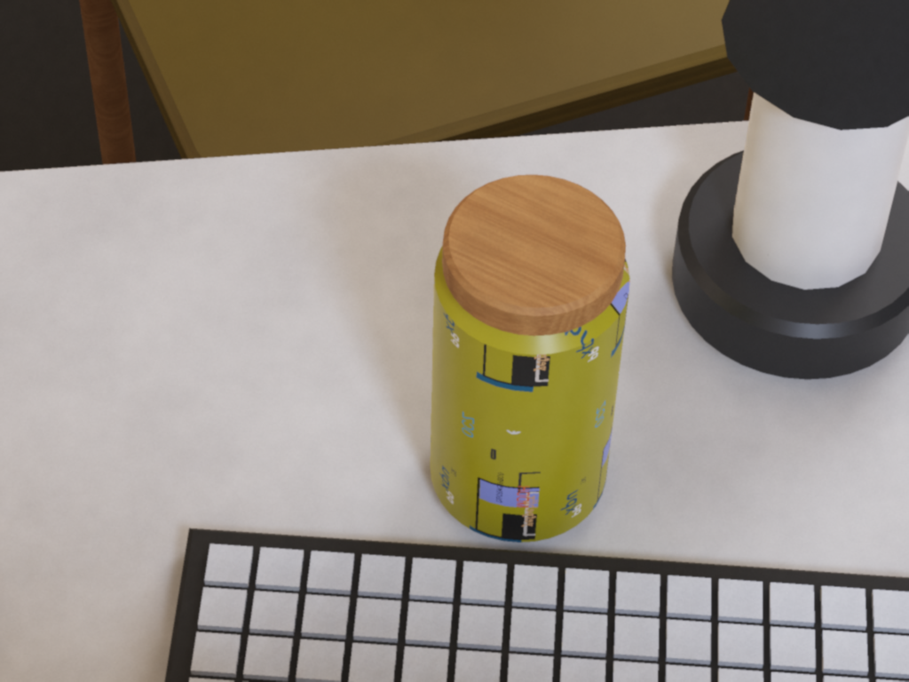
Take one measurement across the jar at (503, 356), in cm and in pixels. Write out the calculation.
Actual span ≈ 6.7 cm
Endpoints: (432, 351), (620, 365)
Span in the image = √((620 - 432)² + (365 - 351)²) = 189 px
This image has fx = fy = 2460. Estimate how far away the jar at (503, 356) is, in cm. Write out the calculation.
Distance from the camera = focal length × actual span / span in the image = 2460 × 6.7 / 189 = 87.2 cm
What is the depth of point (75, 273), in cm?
101.7
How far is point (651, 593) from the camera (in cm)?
90.9
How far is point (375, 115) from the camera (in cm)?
157.6
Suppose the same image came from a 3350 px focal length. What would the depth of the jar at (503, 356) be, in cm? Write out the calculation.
Distance from the camera = focal length × actual span / span in the image = 3350 × 6.7 / 189 = 118.8 cm
